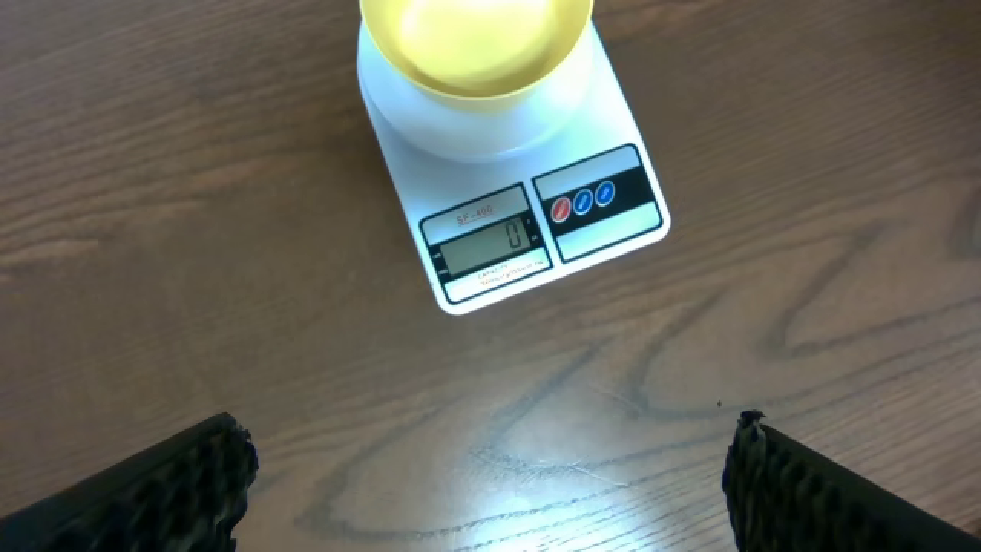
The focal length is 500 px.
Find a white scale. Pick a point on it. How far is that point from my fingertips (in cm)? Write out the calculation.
Where the fingertips would meet: pixel (489, 452), depth ≈ 9.5 cm
White scale: pixel (532, 198), depth ≈ 30.3 cm
Forward = object depth - fingertip depth = 30.3 - 9.5 = 20.8 cm
Right of the fingertips ≈ 2.4 cm
Down from the fingertips ≈ -8.1 cm
Total distance = sqrt(forward^2 + right^2 + down^2) = sqrt(20.8^2 + 2.4^2 + (-8.1)^2) = 22.5 cm
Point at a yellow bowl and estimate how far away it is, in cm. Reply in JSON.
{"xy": [475, 48], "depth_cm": 29.1}
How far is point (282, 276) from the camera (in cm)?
32.1
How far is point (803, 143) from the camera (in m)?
0.327
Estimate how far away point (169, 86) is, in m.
0.335
